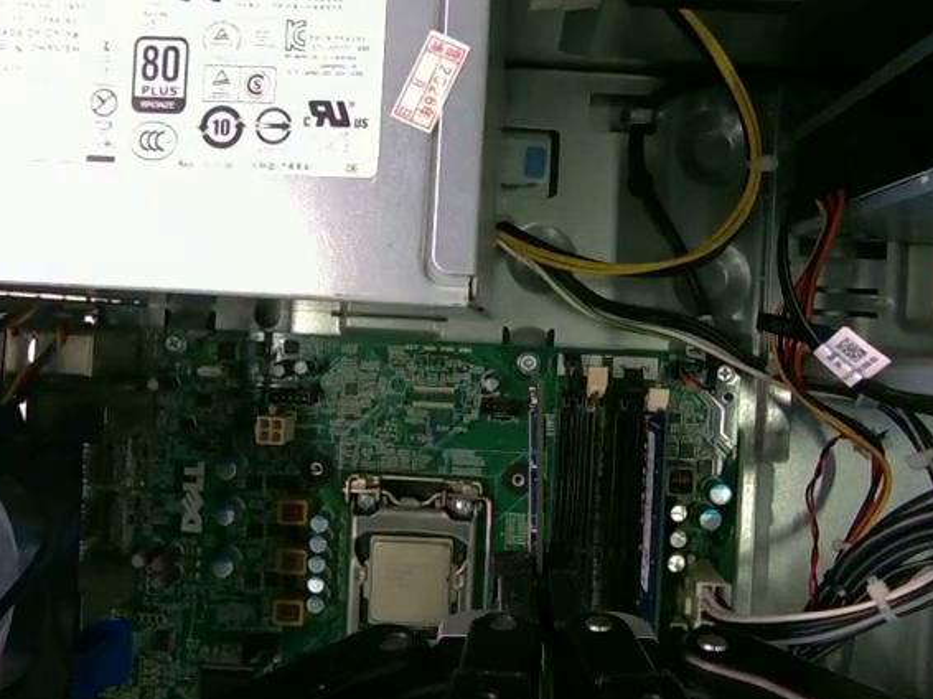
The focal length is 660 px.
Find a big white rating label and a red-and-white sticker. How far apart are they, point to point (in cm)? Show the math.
Big white rating label: at (170, 68), depth ~ 10.2 cm
Red-and-white sticker: at (432, 79), depth ~ 10.1 cm
Difference across the image ~ 4.1 cm
Depth difference = 10.2 - 10.1 = 0.1 cm
Distance = sqrt(difference across the image**2 + depth difference**2) = sqrt(4.1**2 + 0.1**2) = 4.1 cm
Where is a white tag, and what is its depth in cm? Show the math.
Position in the image: (851, 358)
Edges: (831, 338), (871, 375)
Size in pixels = sqrt((871 - 831)**2 + (375 - 338)**2) = 54 px
True size ~ 1.3 cm
Distance = focal length * true size / size in pixels = 660 * 1.3 / 54 = 15.9 cm
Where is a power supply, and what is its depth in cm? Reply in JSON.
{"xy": [442, 200], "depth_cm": 10.1}
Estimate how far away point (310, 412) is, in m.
0.242
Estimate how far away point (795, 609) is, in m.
0.248
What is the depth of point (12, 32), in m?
0.102
